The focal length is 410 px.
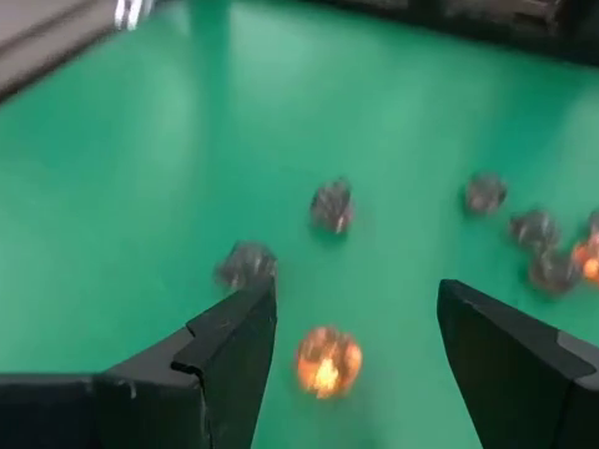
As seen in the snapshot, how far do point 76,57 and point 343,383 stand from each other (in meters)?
0.294

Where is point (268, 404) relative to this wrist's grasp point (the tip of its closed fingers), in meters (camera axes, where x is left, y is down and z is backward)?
(0.027, 0.043, -0.031)

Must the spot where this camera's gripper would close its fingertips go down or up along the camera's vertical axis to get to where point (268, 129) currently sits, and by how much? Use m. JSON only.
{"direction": "up", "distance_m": 0.078}

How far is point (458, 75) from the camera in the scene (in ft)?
1.040

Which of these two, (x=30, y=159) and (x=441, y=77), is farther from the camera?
(x=441, y=77)

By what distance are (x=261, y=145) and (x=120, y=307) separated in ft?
0.401

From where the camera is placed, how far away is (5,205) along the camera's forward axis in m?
0.197

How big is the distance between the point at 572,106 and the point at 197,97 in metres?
0.277

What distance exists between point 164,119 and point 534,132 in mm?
247

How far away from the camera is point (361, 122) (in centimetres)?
26.4

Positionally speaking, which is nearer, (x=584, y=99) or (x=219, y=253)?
(x=219, y=253)

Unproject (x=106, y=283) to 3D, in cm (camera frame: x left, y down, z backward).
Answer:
(7.9, 2.4, -17.0)

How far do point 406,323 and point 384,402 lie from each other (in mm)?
35

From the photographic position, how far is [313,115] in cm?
26.7

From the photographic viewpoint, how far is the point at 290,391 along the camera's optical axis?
143 millimetres

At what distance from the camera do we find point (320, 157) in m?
0.236

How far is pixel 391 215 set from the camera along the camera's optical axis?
8.18 inches

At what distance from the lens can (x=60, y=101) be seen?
0.259m

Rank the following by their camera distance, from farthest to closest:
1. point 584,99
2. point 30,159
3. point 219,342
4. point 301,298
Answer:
1. point 584,99
2. point 30,159
3. point 301,298
4. point 219,342

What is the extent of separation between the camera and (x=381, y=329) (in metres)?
0.161

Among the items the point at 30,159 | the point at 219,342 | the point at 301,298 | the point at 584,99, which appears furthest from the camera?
the point at 584,99

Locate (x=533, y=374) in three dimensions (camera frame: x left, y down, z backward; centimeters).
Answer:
(-3.8, 2.4, -6.3)

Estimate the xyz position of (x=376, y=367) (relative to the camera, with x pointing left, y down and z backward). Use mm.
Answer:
(-29, 54, -151)

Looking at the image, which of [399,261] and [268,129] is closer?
[399,261]

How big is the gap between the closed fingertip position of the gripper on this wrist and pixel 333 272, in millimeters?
72

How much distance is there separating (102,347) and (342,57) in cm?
27.2

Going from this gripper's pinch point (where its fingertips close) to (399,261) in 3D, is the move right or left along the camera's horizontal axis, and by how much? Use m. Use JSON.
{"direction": "right", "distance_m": 0.030}
